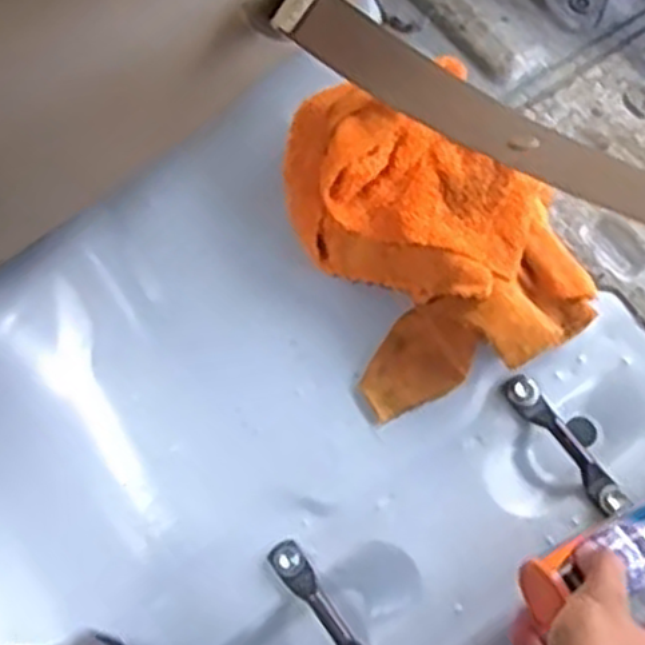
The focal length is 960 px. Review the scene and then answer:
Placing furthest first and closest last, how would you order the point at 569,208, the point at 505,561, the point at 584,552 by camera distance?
the point at 569,208 → the point at 505,561 → the point at 584,552

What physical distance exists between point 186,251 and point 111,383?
0.119 m

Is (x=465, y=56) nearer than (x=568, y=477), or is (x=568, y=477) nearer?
(x=568, y=477)

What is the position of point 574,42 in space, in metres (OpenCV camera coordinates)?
(0.226, -0.251, 0.865)

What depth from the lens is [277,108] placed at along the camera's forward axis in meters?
0.781

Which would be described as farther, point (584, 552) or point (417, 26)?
point (417, 26)

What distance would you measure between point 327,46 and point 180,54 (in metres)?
0.129

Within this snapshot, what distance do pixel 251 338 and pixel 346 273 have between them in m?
0.091

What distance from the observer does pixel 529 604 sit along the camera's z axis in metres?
0.638

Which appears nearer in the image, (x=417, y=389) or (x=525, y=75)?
(x=417, y=389)

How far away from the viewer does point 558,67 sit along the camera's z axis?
85.1 centimetres

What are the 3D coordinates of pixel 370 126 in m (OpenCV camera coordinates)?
(0.037, -0.150, 0.733)

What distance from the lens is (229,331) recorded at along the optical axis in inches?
28.93

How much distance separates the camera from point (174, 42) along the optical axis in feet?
2.471

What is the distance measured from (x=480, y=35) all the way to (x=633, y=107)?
0.147 metres

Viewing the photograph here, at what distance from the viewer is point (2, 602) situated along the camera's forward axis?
27.42 inches

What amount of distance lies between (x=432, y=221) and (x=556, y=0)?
30.4cm

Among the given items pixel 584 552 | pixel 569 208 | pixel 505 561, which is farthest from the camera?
pixel 569 208

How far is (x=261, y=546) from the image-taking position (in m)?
0.685

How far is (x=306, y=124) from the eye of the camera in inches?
29.44

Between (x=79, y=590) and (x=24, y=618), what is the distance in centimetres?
4.5

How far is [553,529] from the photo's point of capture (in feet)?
2.285

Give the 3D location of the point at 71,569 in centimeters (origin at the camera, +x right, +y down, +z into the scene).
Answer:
(-18.3, 18.0, 69.7)
